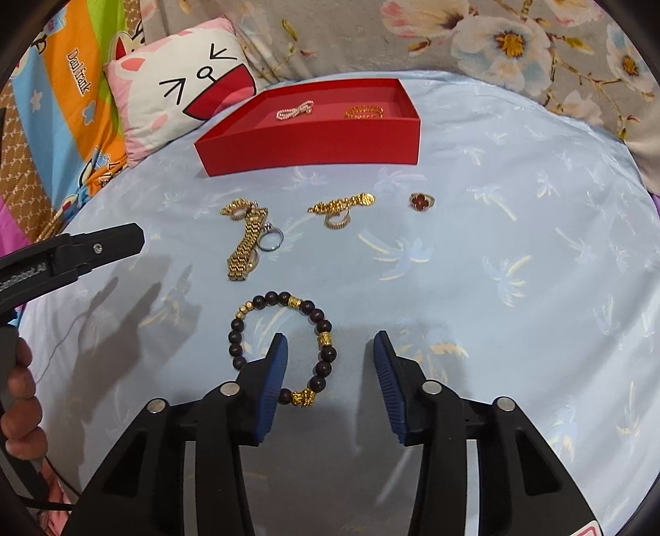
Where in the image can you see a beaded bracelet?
[328, 354]

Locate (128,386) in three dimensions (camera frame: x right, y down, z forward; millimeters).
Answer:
(-139, 75, 122)

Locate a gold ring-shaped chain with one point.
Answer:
(364,111)

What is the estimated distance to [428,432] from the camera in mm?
61

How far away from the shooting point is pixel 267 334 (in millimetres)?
139

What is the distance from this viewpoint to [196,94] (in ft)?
1.26

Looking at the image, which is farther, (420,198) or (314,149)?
(314,149)

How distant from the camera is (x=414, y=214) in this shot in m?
0.18

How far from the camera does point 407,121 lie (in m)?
0.19

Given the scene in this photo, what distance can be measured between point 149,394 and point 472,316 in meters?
0.20

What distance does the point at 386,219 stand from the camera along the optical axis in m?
0.18

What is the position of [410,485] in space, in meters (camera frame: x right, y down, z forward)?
(0.035, 0.093, 0.082)

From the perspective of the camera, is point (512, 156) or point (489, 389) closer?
point (489, 389)

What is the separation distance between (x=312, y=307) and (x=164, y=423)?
0.10m

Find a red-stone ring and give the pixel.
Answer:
[421, 201]

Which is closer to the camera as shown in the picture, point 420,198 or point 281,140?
point 420,198

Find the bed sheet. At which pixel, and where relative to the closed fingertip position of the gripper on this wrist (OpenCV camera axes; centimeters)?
(516, 256), offset (13.1, -5.2, 1.9)

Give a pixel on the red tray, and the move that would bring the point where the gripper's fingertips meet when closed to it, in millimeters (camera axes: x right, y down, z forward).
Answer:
(307, 155), offset (-25, -160, 107)

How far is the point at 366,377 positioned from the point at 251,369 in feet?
0.19

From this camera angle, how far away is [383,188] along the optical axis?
0.679ft

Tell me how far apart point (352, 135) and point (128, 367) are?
26.9 cm

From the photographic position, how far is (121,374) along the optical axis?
12.7 cm

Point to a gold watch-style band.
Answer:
(246,243)
